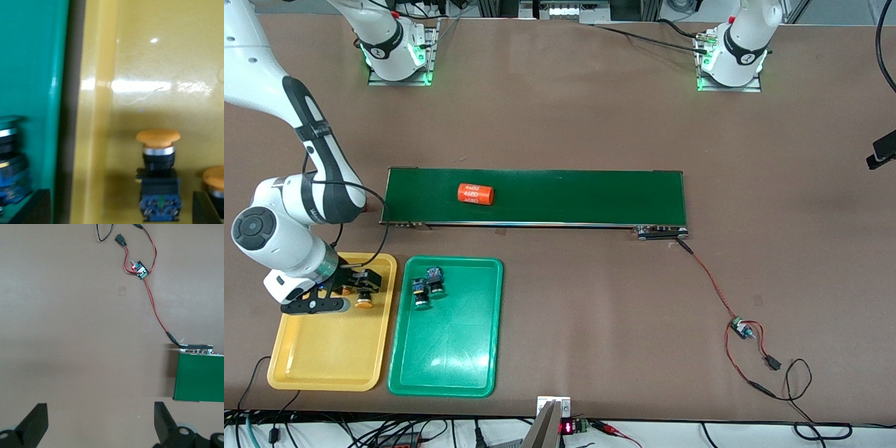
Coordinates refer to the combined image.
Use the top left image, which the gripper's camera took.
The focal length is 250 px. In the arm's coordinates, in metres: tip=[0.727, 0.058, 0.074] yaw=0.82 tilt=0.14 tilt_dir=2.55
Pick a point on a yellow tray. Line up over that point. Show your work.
Yellow tray: at (202, 49)
Going straight down, the gripper lands at: (130, 170)
Offset right in the picture: about 0.071 m
Offset up in the picture: about 0.116 m
Picture right, in the arm's axes = (cos(yaw), sin(yaw)) = (cos(0.82), sin(0.82)) = (0.682, 0.731)
Picture up, in the arm's axes = (-sin(yaw), cos(yaw)) = (-0.731, 0.682)
Move = offset right * picture right + offset up * picture up = 0.071 * (0.682, 0.731) + 0.116 * (-0.731, 0.682) = (-0.036, 0.131) m
Target = tip + move = (0.727, 0.058) + (-0.036, 0.131) = (0.691, 0.189) m
Length of the move = sqrt((-0.036)^2 + 0.131^2) = 0.136 m
Lined up already (within 0.02 m)? 0.136 >= 0.02, so no
